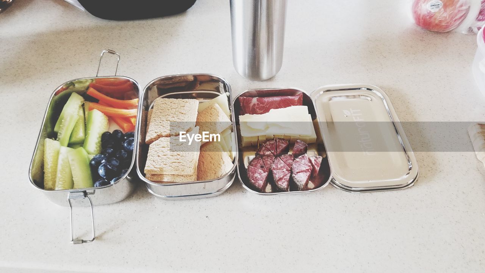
The width across the metal container lid seen at [363, 139] works out to 9.5 centimetres.
A straight line from the toasted bread slice seen at [172, 156] to the metal latch seen at [72, 222] would be 11.6 centimetres long.
A gripper closing on the toasted bread slice seen at [172, 156] needs an opening of about 6.3 centimetres.
In reality, the metal latch seen at [72, 222] is 2.2 centimetres wide.
From the image, the width of the stainless steel lunch box seen at [84, 193] is estimated at 10.5 centimetres.
The span of the cheese block seen at [278, 122] along its longest direction is 8.1 centimetres.
